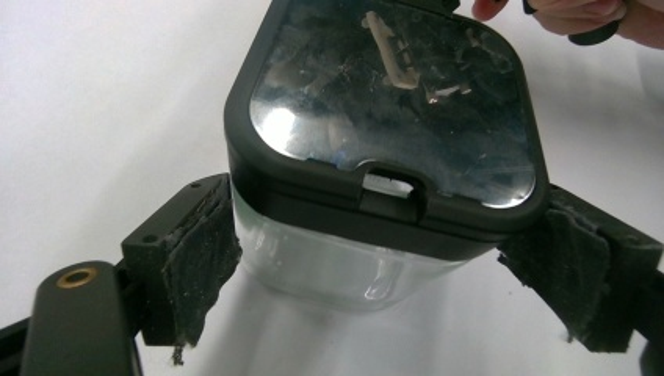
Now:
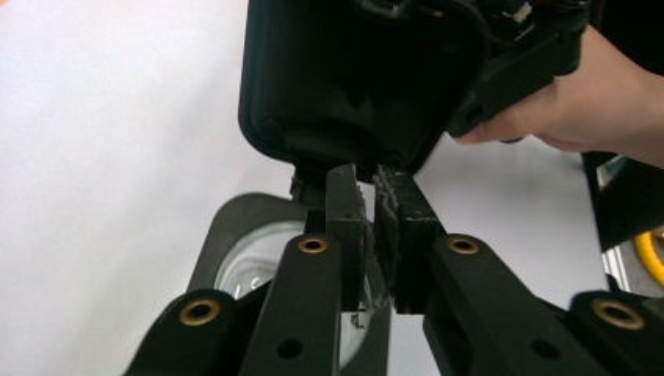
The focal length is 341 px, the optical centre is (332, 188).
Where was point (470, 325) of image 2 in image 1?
on the gripper
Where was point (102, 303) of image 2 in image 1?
[126, 189]
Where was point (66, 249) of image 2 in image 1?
[90, 131]
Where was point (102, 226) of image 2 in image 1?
[133, 112]
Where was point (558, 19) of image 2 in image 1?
out of view
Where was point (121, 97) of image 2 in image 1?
out of view
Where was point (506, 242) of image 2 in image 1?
[602, 180]
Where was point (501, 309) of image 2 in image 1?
on the gripper
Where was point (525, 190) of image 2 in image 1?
[619, 130]
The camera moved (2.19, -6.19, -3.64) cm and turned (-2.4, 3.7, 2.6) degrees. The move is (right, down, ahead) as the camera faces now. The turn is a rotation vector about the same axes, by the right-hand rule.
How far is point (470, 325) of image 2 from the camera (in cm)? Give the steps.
Same point in image 1: it moves with the camera, so can't triangulate
Depth by eye ~ 5.7 cm
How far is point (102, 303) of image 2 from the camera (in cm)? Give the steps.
Same point in image 1: (126, 189)
Lens distortion: small
With the camera's turn undone = (126, 189) rotated by (2.4, -3.7, -2.6) degrees = (95, 185)
Shift in y = 185 - 303 = -118 px
Pixels from centre = 185 - 188 = -3 px
Depth = (focal length * move down - pixels from centre * move ahead) / shift = (341 * (-6.19) - (-3) * (-3.64)) / (-118) = (-2110.79 - 10.92) / (-118) = -2121.71 / (-118) = 18.0 cm
